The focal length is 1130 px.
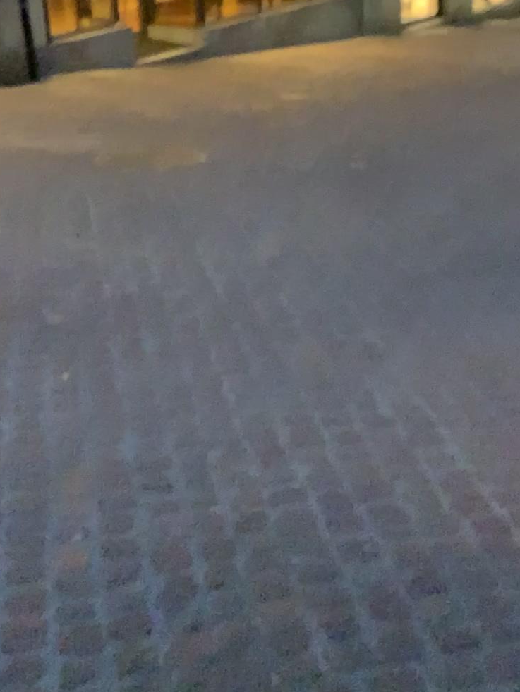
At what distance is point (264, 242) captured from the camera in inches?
188

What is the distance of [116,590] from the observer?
247cm

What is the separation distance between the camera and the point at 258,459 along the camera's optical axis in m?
3.00

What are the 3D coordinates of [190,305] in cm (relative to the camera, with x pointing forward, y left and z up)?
(407, 25, 15)

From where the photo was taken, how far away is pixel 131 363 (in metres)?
3.59

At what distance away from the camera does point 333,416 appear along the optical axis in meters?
3.24

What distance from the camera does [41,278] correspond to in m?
4.35

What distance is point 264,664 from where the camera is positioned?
223 cm

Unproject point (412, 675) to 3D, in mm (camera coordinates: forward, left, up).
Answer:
(2189, -285, -608)

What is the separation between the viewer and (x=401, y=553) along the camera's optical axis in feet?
8.47

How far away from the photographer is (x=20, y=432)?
3.17 meters
